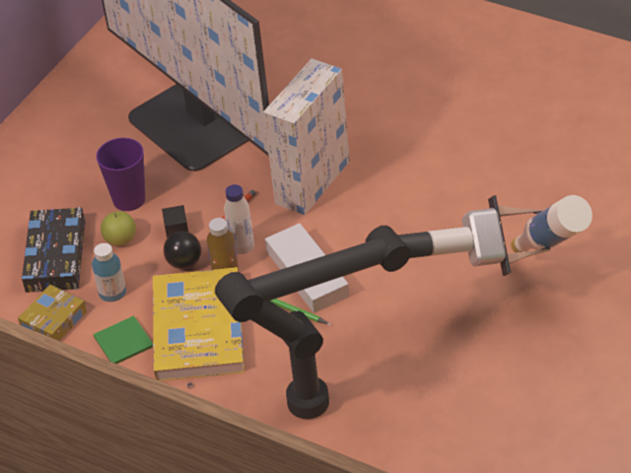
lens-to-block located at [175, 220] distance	3.30m
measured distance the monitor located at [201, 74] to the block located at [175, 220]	0.28m
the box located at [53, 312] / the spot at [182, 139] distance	0.48m
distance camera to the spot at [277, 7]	3.76m
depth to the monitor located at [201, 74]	3.38m
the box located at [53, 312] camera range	3.18m
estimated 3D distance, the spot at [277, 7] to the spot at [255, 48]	0.62m
